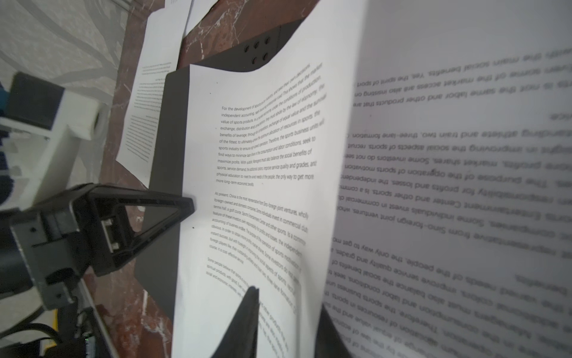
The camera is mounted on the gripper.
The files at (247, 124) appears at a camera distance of 192 millimetres.
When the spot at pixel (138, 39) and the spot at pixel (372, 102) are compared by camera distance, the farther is the spot at pixel (138, 39).
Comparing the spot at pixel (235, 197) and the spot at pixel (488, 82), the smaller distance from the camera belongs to the spot at pixel (488, 82).
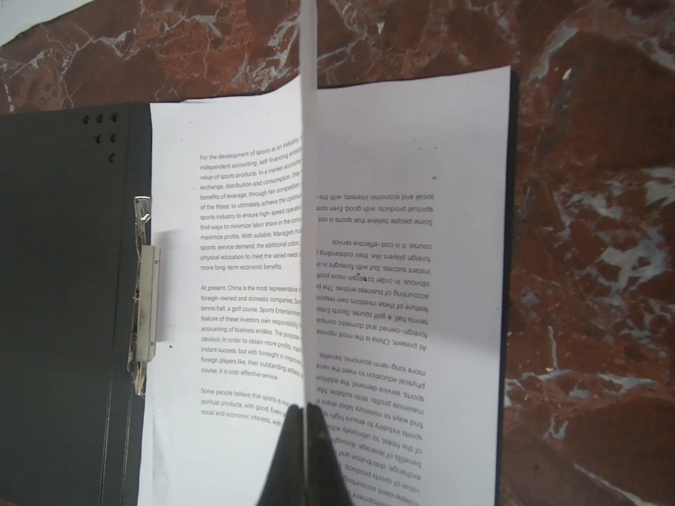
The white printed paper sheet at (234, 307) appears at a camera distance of 178 millimetres.
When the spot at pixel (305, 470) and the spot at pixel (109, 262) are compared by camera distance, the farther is the spot at pixel (109, 262).
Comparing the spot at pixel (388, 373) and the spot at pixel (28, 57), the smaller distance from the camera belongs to the spot at pixel (388, 373).
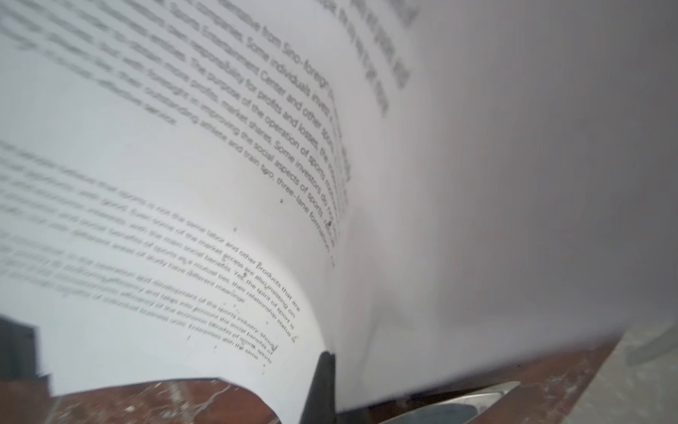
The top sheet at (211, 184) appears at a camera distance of 110 millimetres.
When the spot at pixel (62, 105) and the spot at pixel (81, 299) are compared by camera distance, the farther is the spot at pixel (81, 299).
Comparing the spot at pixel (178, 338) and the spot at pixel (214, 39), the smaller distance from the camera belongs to the spot at pixel (214, 39).
